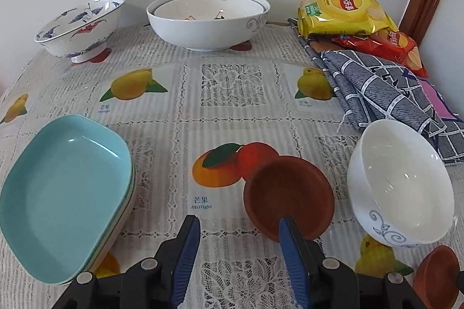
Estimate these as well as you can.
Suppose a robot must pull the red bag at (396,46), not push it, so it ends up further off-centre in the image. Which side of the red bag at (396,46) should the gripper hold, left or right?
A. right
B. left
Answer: A. right
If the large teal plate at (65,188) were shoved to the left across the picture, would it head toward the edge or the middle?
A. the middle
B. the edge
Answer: B. the edge
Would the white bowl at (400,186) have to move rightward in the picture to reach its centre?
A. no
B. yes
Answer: A. no
